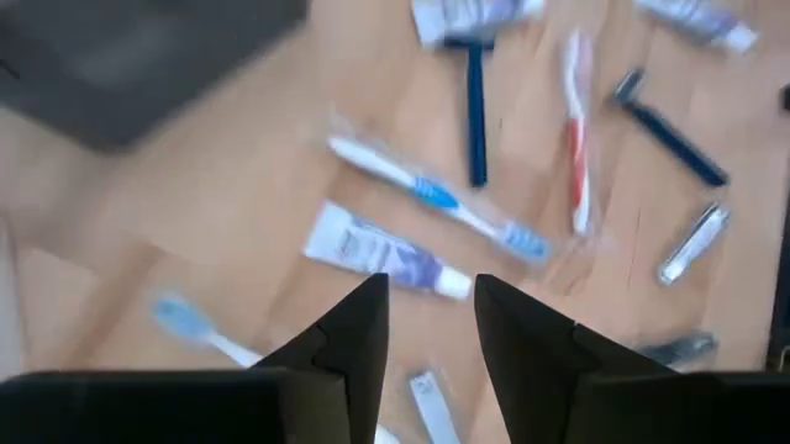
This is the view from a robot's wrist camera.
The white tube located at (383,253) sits 9.7 in from the camera.
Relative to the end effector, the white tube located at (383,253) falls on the left.
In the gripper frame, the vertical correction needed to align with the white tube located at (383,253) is 1.7 in down.
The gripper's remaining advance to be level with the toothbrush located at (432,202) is 6.0 in.
